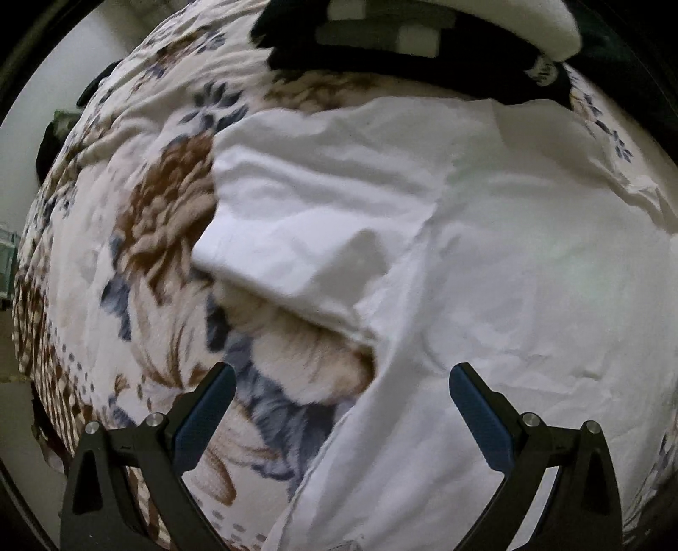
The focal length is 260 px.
- What's the distance from my viewpoint to the white garment at x=487, y=263 in millimetres? Number only.
= 168
- Tell me the distance between the white garment at x=487, y=263 and point x=301, y=118. I need it in millimetres. Number only.
= 200
- Estimate the distance that separates point x=215, y=268 and point x=446, y=160. I need it in millimetres. Number only.
= 198
